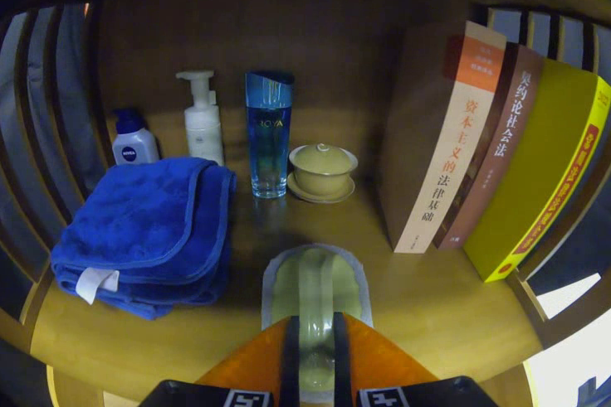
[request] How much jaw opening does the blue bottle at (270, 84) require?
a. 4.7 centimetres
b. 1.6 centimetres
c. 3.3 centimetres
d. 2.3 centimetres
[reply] a
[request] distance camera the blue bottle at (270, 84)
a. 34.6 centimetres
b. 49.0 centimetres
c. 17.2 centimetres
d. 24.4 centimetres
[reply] d
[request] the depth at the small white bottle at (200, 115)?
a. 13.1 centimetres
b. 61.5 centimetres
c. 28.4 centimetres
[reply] c
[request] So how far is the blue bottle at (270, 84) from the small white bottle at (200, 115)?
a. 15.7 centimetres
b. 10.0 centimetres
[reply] b
